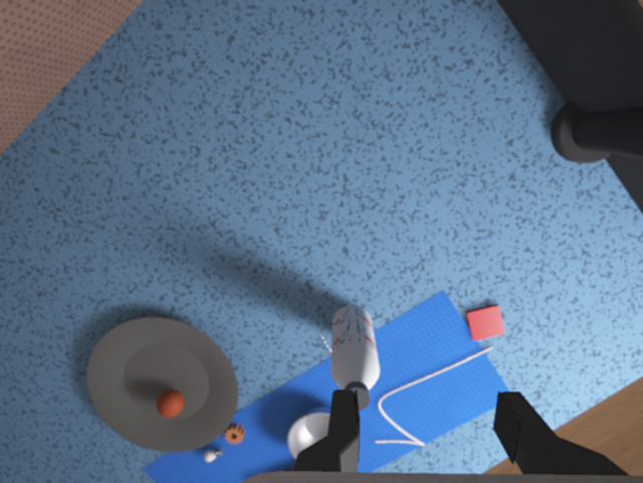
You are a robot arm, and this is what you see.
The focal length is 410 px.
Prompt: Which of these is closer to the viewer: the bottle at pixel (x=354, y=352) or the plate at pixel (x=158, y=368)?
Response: The bottle is the nearer one.

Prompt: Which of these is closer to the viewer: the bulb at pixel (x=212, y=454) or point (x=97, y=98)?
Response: Point (x=97, y=98) is the nearer one.

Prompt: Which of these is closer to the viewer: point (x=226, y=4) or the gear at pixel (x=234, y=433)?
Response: Point (x=226, y=4) is the nearer one.

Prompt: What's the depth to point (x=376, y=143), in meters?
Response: Close to 0.583 meters.

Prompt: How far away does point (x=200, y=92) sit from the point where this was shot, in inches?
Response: Roughly 22.7 inches from the viewpoint.

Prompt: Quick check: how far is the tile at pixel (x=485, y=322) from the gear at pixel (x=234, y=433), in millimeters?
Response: I get 451 millimeters.

